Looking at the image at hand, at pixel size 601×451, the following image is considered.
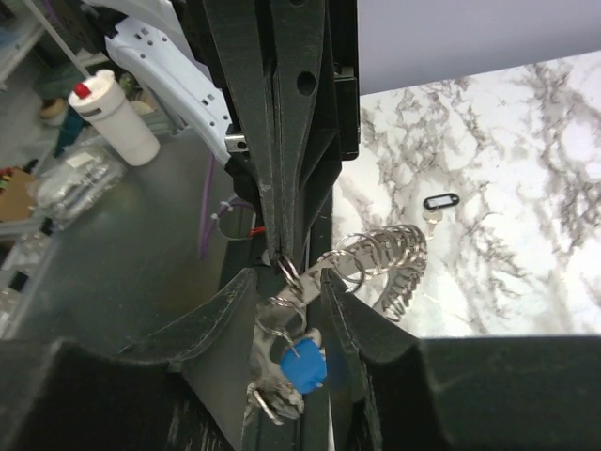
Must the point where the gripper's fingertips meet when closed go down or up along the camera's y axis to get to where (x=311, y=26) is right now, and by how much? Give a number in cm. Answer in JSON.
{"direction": "up", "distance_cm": 9.8}

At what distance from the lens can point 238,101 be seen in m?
0.157

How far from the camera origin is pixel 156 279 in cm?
56.9

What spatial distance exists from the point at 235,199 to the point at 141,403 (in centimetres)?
58.5

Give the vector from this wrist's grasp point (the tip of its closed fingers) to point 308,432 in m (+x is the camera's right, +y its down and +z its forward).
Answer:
(0.012, 0.202, 0.248)

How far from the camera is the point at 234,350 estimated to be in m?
0.091

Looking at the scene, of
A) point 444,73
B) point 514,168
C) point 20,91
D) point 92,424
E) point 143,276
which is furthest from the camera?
point 20,91

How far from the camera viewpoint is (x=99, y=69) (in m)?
2.211

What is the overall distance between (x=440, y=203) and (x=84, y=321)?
1.827 feet

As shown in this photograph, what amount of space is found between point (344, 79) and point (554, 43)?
65.0 cm

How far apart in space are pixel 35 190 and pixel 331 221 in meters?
0.592

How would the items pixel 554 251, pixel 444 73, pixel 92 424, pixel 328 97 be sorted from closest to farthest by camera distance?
pixel 92 424 → pixel 328 97 → pixel 554 251 → pixel 444 73

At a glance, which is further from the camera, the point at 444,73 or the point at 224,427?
the point at 444,73

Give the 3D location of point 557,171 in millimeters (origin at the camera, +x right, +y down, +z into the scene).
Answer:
(344, -76, 492)

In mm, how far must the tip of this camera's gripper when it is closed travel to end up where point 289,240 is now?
18

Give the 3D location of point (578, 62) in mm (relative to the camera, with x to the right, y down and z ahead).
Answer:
(450, -269, 594)

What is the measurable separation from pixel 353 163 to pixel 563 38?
420 millimetres

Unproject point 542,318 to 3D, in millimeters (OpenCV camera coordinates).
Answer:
(260, 98, 396)

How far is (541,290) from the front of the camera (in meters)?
0.412

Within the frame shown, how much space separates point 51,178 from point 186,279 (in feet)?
1.252

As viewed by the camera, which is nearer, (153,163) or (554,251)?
(554,251)

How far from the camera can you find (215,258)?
561mm

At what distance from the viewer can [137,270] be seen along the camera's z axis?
59.0 centimetres

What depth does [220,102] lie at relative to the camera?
17.65 inches

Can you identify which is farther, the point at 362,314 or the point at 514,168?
the point at 514,168

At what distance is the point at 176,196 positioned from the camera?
0.669 m

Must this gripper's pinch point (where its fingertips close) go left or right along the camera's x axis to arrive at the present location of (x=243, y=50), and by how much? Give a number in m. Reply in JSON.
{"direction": "left", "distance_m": 0.018}
